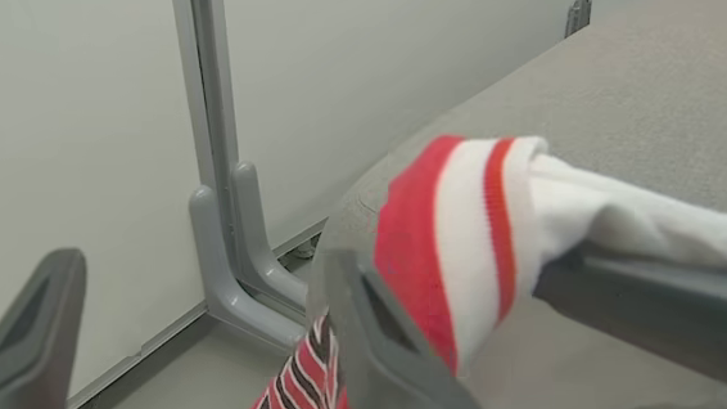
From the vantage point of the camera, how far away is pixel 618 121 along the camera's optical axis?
0.562 metres

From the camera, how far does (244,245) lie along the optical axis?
2.735 ft

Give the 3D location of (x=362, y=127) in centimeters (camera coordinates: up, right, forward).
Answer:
(12.1, -0.4, 100.7)

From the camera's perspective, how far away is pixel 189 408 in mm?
752

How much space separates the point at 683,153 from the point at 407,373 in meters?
0.488

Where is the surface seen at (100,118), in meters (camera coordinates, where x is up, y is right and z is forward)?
(0.089, -0.263, 0.599)

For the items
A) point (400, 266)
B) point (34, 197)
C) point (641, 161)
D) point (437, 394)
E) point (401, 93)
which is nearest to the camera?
point (437, 394)

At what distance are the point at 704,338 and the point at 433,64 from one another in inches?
41.06

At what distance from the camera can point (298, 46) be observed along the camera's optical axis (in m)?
0.823

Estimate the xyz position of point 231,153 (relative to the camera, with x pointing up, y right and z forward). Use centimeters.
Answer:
(6.5, -16.4, 77.6)

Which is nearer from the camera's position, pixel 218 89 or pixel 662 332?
pixel 662 332

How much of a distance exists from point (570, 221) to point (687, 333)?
28 mm

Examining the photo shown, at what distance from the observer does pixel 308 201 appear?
948 mm

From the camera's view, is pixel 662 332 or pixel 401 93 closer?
pixel 662 332

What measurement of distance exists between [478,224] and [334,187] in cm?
88.5

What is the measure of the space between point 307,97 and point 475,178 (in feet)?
2.545

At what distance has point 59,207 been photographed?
585 millimetres

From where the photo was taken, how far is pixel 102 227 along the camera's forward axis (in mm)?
635

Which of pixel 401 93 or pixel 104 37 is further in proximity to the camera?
pixel 401 93

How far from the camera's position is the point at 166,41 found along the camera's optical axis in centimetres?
64.4

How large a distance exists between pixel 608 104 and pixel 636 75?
0.076 m

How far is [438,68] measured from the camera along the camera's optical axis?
45.14 inches

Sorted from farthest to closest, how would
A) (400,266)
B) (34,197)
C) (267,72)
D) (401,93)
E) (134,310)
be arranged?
1. (401,93)
2. (267,72)
3. (134,310)
4. (34,197)
5. (400,266)
